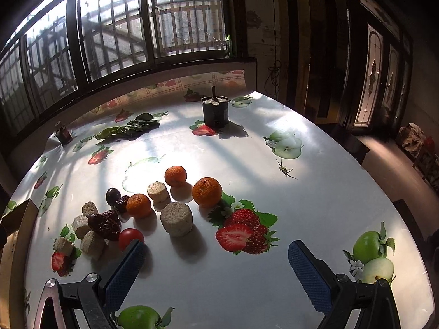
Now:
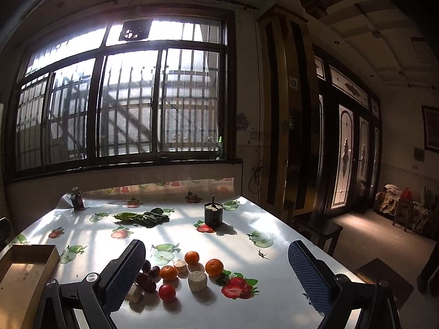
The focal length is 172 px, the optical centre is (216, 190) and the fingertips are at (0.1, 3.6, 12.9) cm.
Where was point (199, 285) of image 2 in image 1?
[176, 228]
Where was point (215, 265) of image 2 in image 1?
[207, 189]
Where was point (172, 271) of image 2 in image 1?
[142, 202]
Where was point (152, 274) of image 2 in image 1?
[120, 210]
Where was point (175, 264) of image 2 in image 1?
[149, 190]
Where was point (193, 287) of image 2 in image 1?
[170, 231]
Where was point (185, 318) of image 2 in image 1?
[157, 286]
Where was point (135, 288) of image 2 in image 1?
[91, 238]
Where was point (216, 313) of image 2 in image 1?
[203, 281]
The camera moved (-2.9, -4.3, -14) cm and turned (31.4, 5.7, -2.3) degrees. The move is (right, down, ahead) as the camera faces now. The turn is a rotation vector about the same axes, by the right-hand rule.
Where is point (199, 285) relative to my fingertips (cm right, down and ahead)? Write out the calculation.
Same point in image 1: (176, 228)
Lens distortion: too large to triangulate
Estimated depth ~ 26.1 cm
Right of the camera ~ -3.0 cm
Down from the camera ~ 16.0 cm
From the fingertips = (right, down, depth) - fingertips = (-3.0, 16.0, 26.1) - (0.1, 3.6, 12.9) = (-3.1, 12.4, 13.2) cm
If I closed now, would that point be between the fingertips? no
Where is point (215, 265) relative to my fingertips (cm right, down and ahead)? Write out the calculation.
Same point in image 1: (207, 189)
Lens distortion: small
Without the rotation = (207, 189) rotated by (-31.4, -5.7, 2.3) degrees = (184, 293)
Shift in x = 184 - 215 = -31 px
Pixels from centre = 184 - 216 = -32 px
Depth = (focal length * move right - pixels from centre * move ahead) / shift = (172 * (-2.9) - (-32) * (-14)) / (-31) = (-498.8 - 448) / (-31) = -946.8 / (-31) = 30.5 cm
Right of the camera ~ -0.2 cm
Down from the camera ~ 14.2 cm
From the fingertips = (right, down, depth) - fingertips = (-0.2, 14.2, 30.5) - (0.1, 3.6, 12.9) = (-0.3, 10.6, 17.6) cm
If I closed now, would that point be between the fingertips? no
